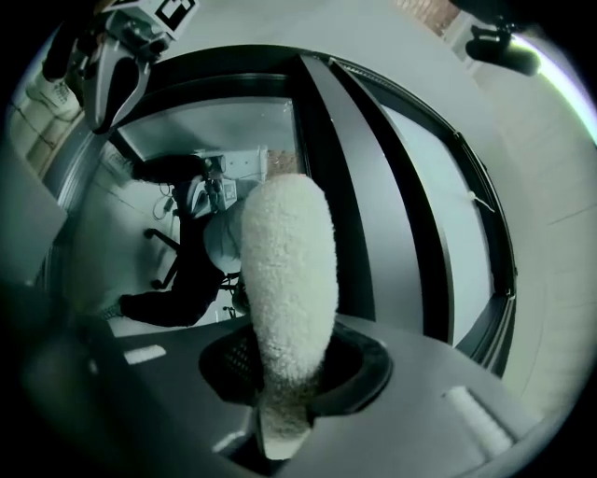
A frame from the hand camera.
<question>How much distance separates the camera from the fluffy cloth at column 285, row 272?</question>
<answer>58 millimeters</answer>
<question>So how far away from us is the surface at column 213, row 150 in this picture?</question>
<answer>474 millimeters</answer>
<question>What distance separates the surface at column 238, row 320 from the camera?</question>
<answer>73 millimeters</answer>
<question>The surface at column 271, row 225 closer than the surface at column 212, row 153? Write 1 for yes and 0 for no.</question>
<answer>1</answer>
